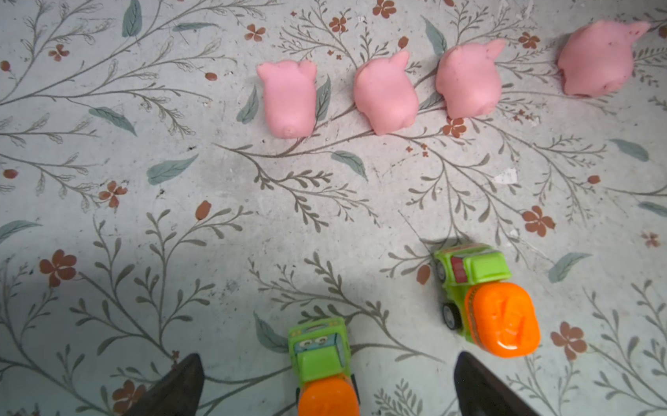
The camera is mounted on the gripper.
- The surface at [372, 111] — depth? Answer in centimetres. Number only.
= 15.7
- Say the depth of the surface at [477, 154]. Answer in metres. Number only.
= 0.172
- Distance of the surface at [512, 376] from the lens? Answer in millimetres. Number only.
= 142
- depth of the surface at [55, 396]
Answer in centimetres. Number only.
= 12.9
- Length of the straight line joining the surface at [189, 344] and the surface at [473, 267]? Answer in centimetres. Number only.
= 15.0
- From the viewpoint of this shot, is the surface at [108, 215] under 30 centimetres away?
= yes
